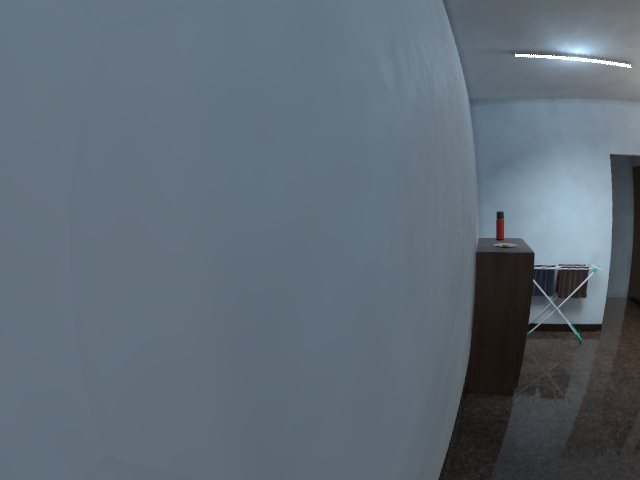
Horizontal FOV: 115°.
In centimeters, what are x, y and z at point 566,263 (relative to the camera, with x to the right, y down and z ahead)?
(283.2, 27.0, 289.4)

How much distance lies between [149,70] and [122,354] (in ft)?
0.26

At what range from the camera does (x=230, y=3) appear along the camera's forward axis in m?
0.10

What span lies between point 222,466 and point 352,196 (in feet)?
0.52

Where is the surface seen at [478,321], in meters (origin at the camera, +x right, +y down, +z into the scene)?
(1.208, 0.621, 2.171)

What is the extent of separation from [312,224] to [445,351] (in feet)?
2.21

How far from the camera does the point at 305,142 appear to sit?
0.14m

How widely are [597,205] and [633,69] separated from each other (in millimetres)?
1613

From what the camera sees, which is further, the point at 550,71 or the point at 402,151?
the point at 550,71

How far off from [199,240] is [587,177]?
404.3 cm

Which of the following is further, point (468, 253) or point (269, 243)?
point (468, 253)

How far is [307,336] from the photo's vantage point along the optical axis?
0.486 feet

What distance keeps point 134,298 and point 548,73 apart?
3.34 metres

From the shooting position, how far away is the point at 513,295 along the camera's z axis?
2020 millimetres

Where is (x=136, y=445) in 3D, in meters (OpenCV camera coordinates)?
(-0.052, 0.059, 0.067)

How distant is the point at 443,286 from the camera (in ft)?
1.89

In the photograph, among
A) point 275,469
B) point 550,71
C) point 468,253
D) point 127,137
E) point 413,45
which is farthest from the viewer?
point 550,71

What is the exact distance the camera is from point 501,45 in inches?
70.79

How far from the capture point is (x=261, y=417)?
116 mm

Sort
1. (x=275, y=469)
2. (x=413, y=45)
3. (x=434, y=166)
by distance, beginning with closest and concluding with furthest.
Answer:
(x=275, y=469) → (x=413, y=45) → (x=434, y=166)

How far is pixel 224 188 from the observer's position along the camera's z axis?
10.2 cm

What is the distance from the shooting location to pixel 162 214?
81mm

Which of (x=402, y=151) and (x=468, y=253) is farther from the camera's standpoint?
(x=468, y=253)
